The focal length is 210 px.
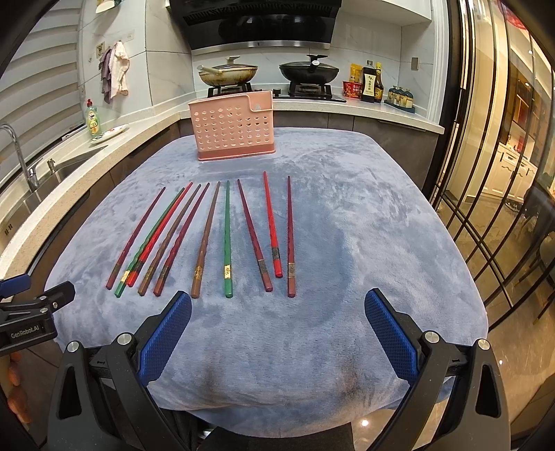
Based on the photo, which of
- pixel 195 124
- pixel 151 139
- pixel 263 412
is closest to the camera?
pixel 263 412

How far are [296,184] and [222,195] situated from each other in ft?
0.41

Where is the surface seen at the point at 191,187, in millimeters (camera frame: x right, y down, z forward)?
(-166, -87, 377)

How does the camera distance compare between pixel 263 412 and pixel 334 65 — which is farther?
pixel 334 65

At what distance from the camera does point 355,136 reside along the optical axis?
23.34 inches

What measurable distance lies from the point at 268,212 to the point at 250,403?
24.0 cm

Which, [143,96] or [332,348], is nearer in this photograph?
[332,348]

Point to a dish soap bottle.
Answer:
(93, 118)

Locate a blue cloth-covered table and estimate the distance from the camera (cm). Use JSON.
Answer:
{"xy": [364, 225], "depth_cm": 27.8}

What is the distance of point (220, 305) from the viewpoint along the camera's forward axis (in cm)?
20.0

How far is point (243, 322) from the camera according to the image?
18.7 cm

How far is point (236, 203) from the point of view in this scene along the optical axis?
33.0 cm

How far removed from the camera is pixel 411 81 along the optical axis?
3.032 feet

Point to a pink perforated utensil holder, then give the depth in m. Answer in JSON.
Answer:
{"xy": [233, 127], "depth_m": 0.422}

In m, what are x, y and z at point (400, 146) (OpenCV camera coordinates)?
(0.615, -0.437, 0.896)

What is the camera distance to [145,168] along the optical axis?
478 millimetres

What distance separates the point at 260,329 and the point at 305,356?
47 mm

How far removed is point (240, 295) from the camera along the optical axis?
0.684ft

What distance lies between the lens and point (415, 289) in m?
0.20

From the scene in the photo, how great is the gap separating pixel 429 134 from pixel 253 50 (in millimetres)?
1180
